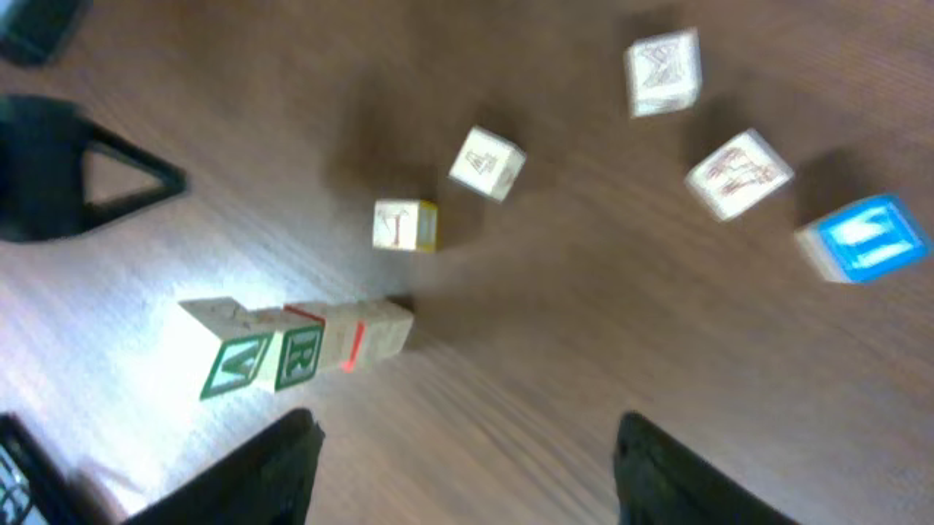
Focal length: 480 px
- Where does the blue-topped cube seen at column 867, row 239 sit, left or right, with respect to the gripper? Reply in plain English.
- The blue-topped cube seen at column 867, row 239 is positioned to the gripper's right.
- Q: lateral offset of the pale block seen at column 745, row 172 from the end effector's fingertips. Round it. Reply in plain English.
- Measured left/right from the fingertips, the pale block seen at column 745, row 172 sits 14 centimeters right.
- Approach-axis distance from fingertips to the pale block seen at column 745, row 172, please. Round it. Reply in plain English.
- Looking down the gripper's axis, the fingertips are behind the pale block seen at column 745, row 172 by 15 centimeters.
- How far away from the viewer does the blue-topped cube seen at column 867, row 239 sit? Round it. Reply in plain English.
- From the viewpoint of this photo, the blue-topped cube seen at column 867, row 239 is 21 centimeters away.
